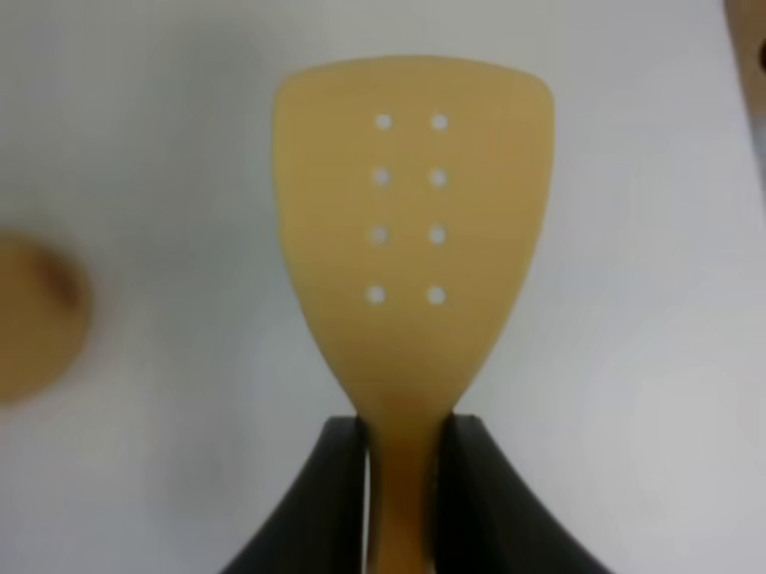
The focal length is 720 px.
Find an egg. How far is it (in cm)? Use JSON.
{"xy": [36, 313], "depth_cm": 22.7}
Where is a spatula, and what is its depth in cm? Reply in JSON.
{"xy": [413, 229], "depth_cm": 11.5}
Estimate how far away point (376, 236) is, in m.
0.115
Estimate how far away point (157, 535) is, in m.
0.268
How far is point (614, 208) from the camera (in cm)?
25.7
